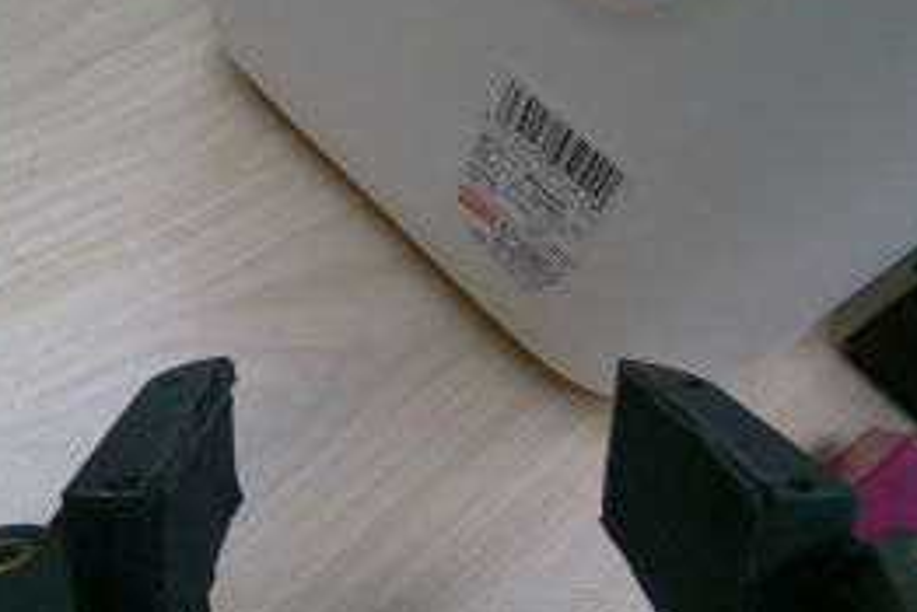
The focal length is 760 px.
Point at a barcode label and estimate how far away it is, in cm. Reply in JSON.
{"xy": [526, 120], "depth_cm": 12.4}
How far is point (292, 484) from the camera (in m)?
0.151
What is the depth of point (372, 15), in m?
0.140
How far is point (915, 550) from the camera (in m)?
0.065
